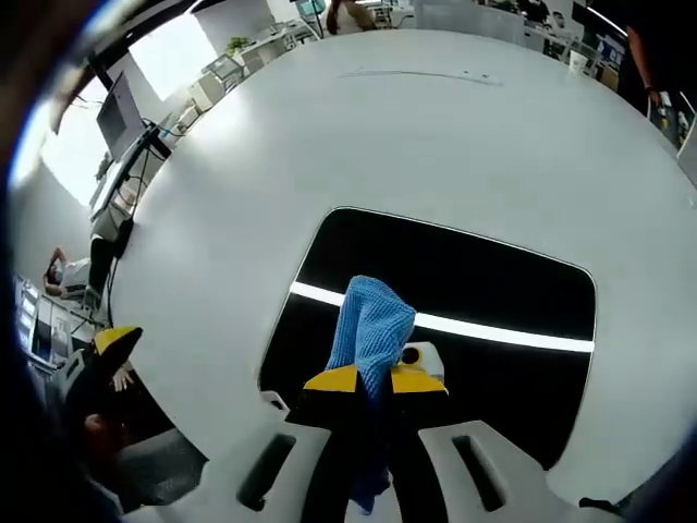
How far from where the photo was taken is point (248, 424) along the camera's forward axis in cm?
12.9

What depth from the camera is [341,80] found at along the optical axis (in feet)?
1.028

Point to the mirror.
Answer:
(490, 294)

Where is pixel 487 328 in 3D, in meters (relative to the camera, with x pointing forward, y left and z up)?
(0.124, -0.079, -0.040)

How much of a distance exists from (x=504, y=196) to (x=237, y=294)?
242mm

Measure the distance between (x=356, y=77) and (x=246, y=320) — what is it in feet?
1.350

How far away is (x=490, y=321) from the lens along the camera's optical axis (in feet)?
0.410

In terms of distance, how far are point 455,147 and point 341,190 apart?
122 millimetres

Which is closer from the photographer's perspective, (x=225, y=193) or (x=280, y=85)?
(x=225, y=193)

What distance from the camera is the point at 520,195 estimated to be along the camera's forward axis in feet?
0.522

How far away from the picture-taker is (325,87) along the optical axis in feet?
1.010

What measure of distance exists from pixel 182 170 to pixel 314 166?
320 mm

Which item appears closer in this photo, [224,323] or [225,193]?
[224,323]

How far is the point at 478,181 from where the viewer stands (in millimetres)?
172

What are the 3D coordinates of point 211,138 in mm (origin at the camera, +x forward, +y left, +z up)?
(331, 294, 249)

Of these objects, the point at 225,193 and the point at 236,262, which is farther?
the point at 225,193

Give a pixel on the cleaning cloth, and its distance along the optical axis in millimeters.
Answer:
(370, 328), 111 millimeters

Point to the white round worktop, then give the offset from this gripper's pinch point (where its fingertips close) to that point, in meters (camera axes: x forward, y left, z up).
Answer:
(436,142), offset (0.072, -0.065, 0.180)

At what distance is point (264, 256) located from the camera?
18.3cm

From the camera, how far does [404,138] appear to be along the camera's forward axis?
8.23 inches
